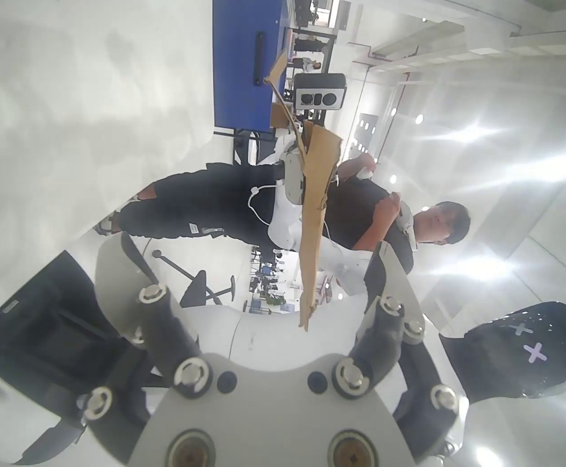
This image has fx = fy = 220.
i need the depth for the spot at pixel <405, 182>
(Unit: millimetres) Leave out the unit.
5985
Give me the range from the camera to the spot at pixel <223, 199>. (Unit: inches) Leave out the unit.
34.4
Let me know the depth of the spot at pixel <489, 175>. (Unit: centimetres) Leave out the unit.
420.4
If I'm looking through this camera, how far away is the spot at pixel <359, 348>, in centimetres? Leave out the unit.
7.1
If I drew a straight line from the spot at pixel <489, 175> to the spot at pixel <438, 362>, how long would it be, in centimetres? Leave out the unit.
566.3
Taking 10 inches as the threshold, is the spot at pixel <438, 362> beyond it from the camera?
yes
